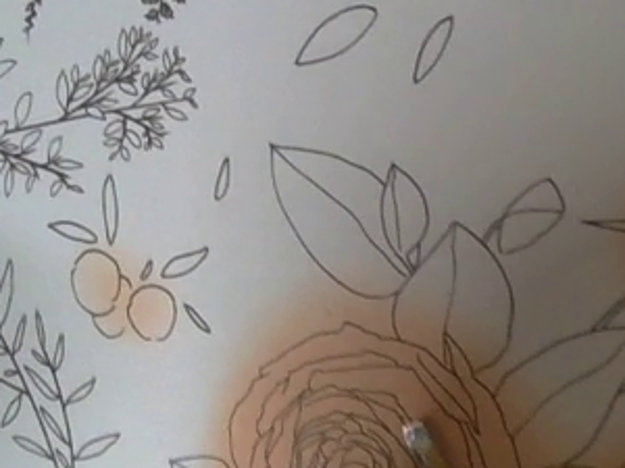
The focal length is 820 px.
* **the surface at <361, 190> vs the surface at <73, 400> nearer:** The surface at <361, 190>.
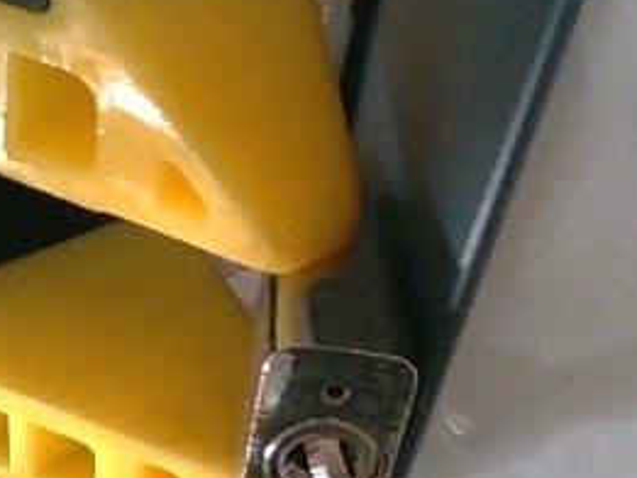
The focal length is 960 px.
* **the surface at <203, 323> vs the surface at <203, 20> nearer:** The surface at <203, 20>.
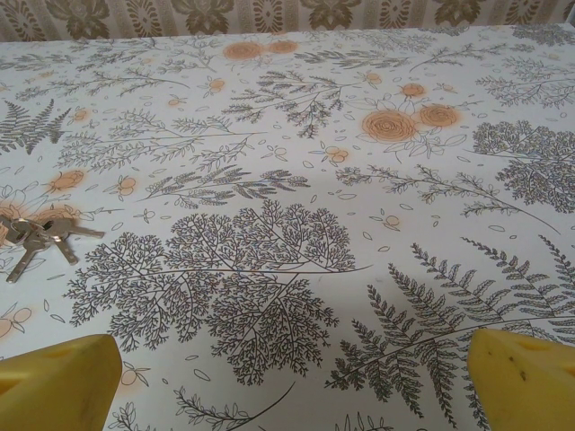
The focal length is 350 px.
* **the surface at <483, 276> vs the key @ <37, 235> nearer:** The surface at <483, 276>.
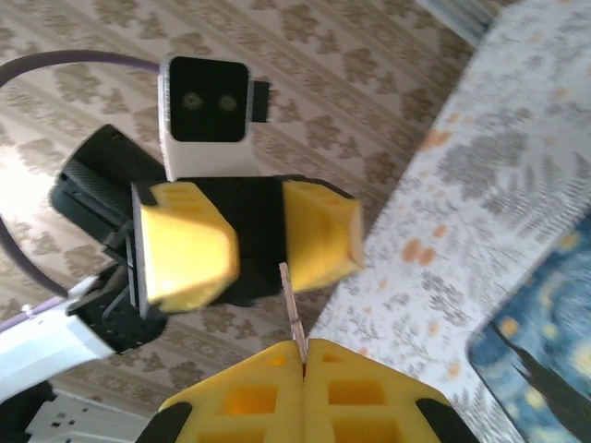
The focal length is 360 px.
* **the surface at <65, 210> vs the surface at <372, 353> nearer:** The surface at <65, 210>.
